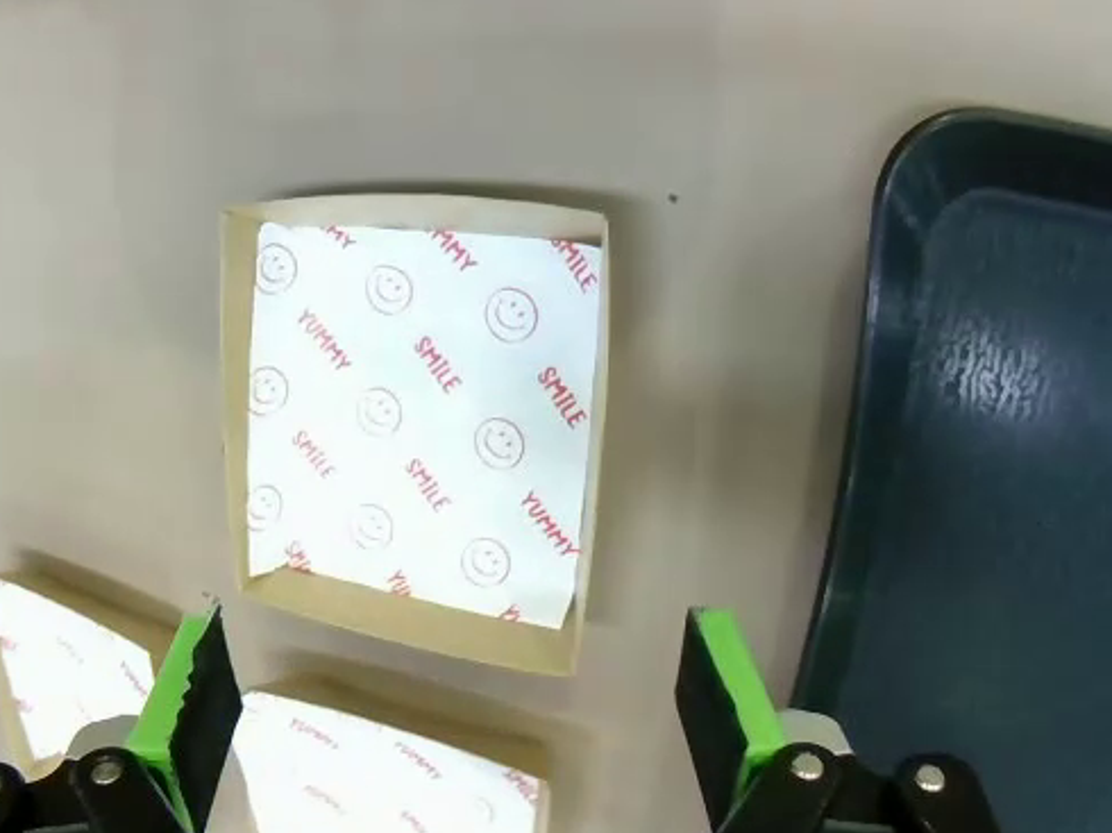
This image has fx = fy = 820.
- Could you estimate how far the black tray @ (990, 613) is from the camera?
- 21.5 cm
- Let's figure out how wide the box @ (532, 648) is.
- 13.1 cm
